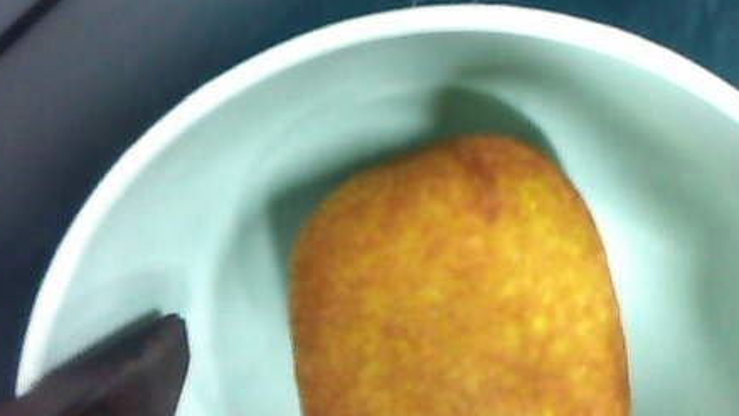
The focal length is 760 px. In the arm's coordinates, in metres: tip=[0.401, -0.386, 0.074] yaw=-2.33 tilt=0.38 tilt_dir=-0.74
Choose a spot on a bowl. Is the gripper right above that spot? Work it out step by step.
Bowl: at (721, 223)
Where the gripper would land: (480, 330)
Error right in the image ≈ 0.040 m
Error up in the image ≈ 0.017 m
Image right, in the arm's axes = (cos(yaw), sin(yaw)) = (cos(-2.33), sin(-2.33)) = (-0.688, -0.725)
Image up, in the arm's axes = (-sin(yaw), cos(yaw)) = (0.725, -0.688)
Move = error right × image right + error up × image up = 0.040 × (-0.688, -0.725) + 0.017 × (0.725, -0.688) = (-0.015, -0.041) m
New position = tip + move = (0.401, -0.386) + (-0.015, -0.041) = (0.386, -0.427) m
Distance to move = √((-0.015)² + (-0.041)²) = 0.044 m
Lined up (within 0.02 m)? 0.044 ≥ 0.02, so no
